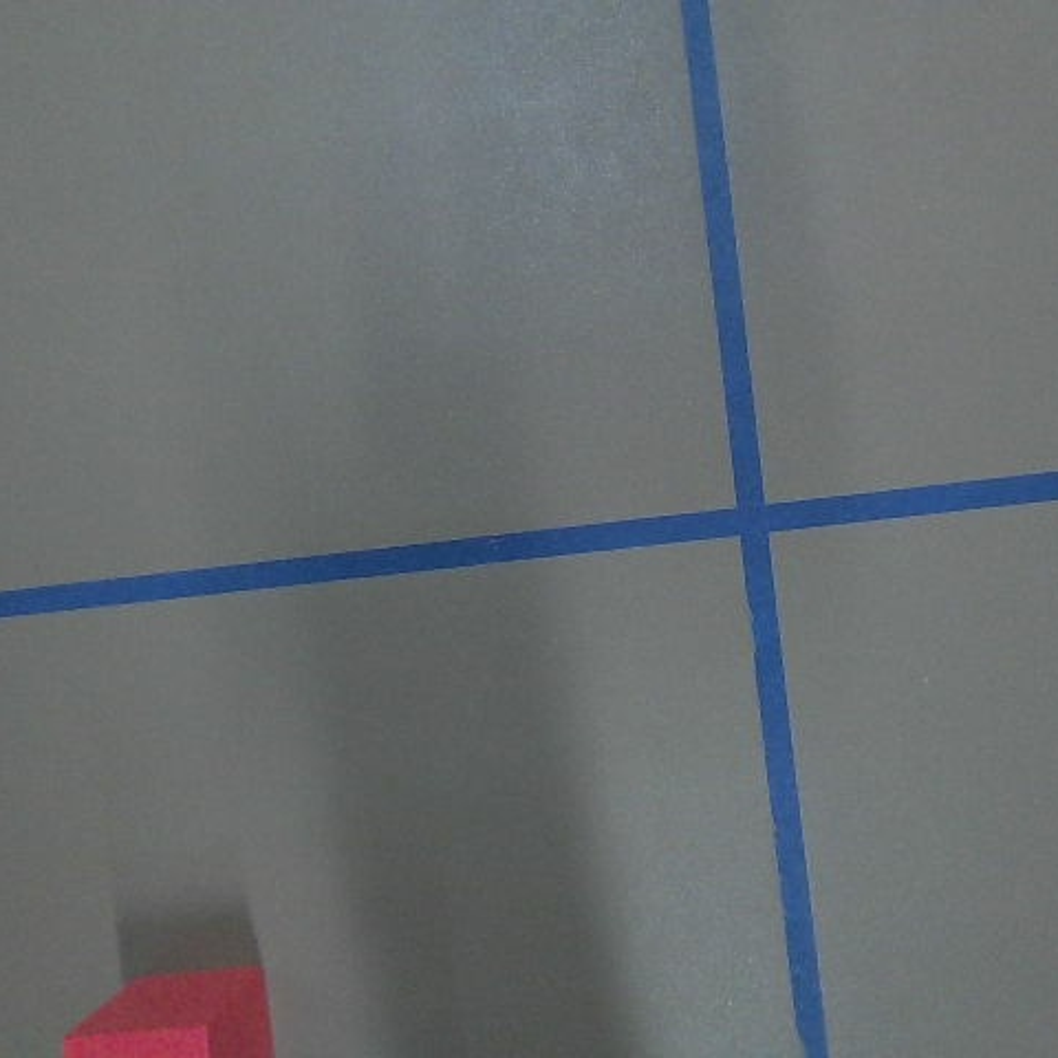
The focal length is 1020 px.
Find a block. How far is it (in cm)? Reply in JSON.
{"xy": [212, 1012], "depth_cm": 33.8}
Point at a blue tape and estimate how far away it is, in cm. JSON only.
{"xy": [741, 417], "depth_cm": 36.8}
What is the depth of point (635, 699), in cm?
37.0
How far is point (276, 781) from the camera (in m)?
0.38
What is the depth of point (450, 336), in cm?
37.7
